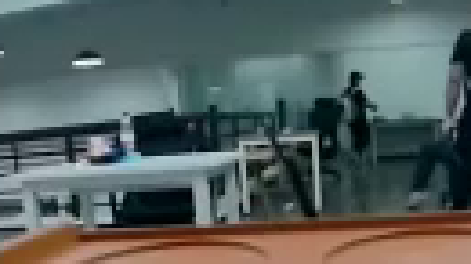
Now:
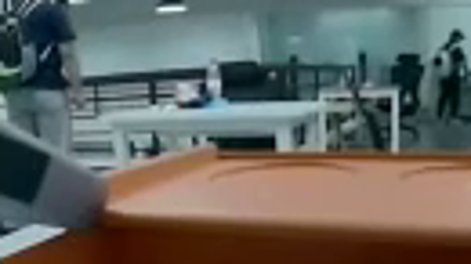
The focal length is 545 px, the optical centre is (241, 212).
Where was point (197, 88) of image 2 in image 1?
[110, 142]
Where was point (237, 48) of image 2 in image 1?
[154, 100]
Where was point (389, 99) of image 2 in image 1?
[308, 143]
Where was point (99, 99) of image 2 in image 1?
[16, 156]
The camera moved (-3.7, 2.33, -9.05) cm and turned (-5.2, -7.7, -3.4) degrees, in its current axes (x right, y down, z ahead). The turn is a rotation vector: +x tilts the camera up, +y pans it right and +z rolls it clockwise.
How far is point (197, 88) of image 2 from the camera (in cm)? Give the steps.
In image 1: (110, 142)
Lens distortion: small
Corrected for the turn = (110, 142) rotated by (5.2, 7.7, 3.4) degrees = (190, 88)
Parallax in x = 190 - 197 = -7 px, too small to triangulate
Estimated depth ≈ 252.8 cm
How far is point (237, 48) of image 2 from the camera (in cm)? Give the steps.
In image 1: (154, 100)
Lens distortion: small
Corrected for the turn = (154, 100) rotated by (5.2, 7.7, 3.4) degrees = (235, 46)
Parallax in x = 235 - 237 = -2 px, too small to triangulate
Estimated depth ≈ 581.4 cm
